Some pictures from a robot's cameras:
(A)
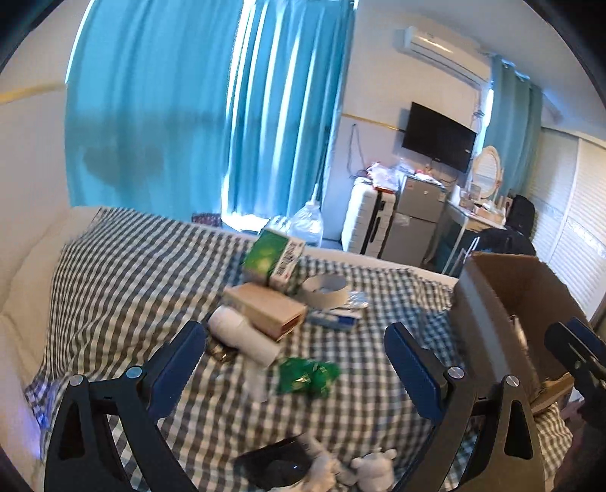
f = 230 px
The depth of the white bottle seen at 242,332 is 11.1 in.
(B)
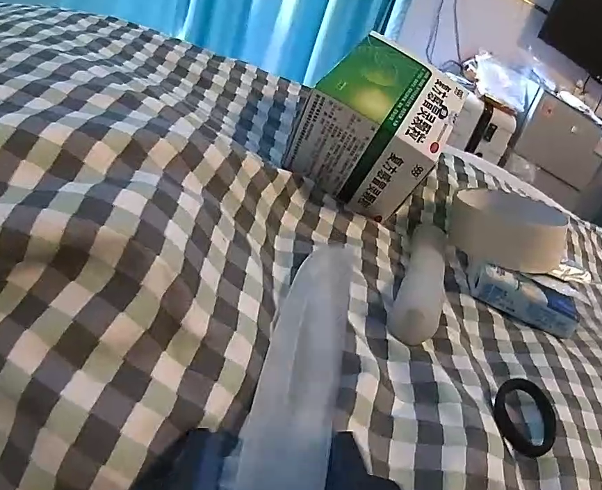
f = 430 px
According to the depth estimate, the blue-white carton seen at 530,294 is 8.8 in from the camera.
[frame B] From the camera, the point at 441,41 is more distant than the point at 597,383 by 58.0 in.
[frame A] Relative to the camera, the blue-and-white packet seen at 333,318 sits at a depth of 14.1 in.
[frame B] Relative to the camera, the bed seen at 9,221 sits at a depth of 4.3 in.
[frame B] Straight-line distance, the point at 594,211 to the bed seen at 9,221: 86.4 in.
